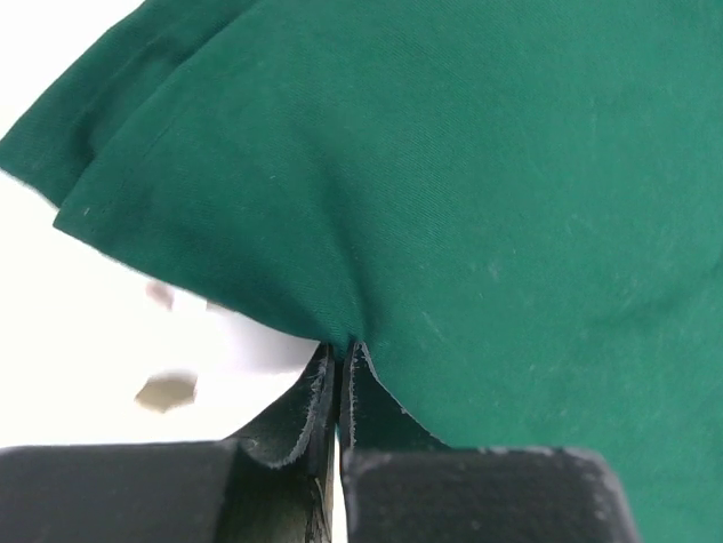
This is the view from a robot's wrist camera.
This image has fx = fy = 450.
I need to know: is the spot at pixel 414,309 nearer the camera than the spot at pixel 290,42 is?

no

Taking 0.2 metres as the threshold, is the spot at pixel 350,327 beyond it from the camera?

no

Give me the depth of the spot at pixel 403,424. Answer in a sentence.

It's 0.082 metres away.

